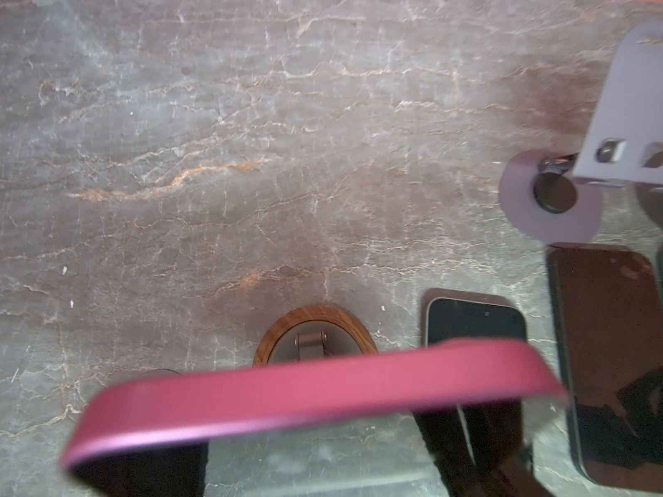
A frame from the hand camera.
(1) What distance separates the spot at (x=571, y=148) from the camera in centimeters?
Solution: Around 25.3 cm
(2) Distance from the spot at (x=581, y=39) to the spot at (x=455, y=426) in centimeters?
Solution: Around 39.7 cm
(3) The spot at (x=437, y=89) is how far from the camera in centimeters?
Solution: Around 27.4 cm
(4) What's the depth to the spot at (x=218, y=230) in centimeters?
Solution: Around 23.8 cm
